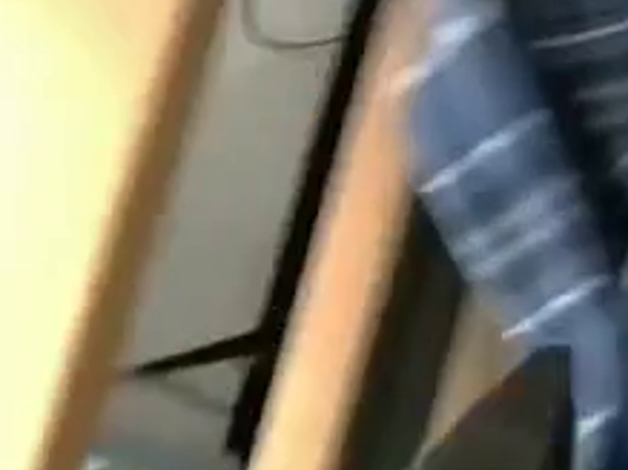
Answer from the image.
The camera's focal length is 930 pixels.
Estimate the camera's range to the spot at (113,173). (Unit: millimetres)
From the viewpoint of this photo, the spot at (113,173) is 303 mm away.
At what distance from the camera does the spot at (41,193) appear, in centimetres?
Seen from the camera, the spot at (41,193) lies at a depth of 31.2 cm.
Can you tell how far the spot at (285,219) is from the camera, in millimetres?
The spot at (285,219) has a depth from the camera of 288 mm.
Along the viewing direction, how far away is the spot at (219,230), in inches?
Measured from the camera, the spot at (219,230) is 11.9 in away.
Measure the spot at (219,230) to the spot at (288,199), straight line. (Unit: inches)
Measured point to point, the spot at (219,230) and the spot at (288,199) are 1.0 in apart.
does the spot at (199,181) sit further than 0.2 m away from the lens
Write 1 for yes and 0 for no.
1
